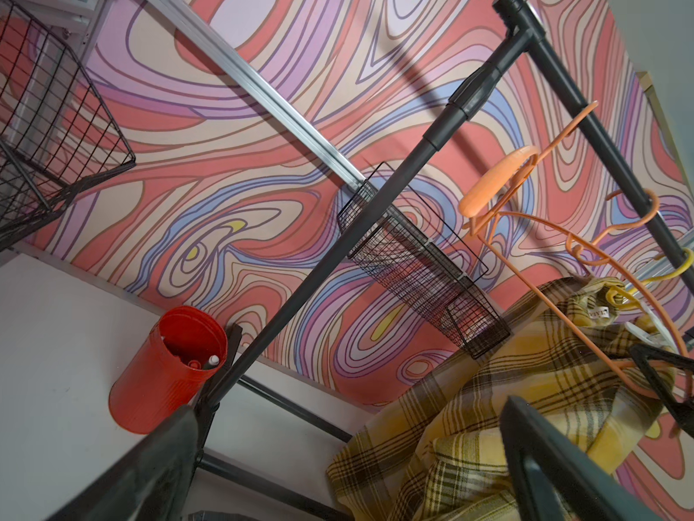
[INFO] nearer the camera, the spot at (x=444, y=358) or the spot at (x=203, y=97): the spot at (x=203, y=97)
[INFO] camera range to the spot at (x=554, y=21): 52 cm
[INFO] depth at the spot at (x=231, y=272): 61 cm
[INFO] viewer distance to the spot at (x=531, y=26): 30 cm
[INFO] camera depth of the spot at (x=410, y=104): 53 cm
[INFO] the spot at (x=304, y=293) depth from viewpoint: 41 cm
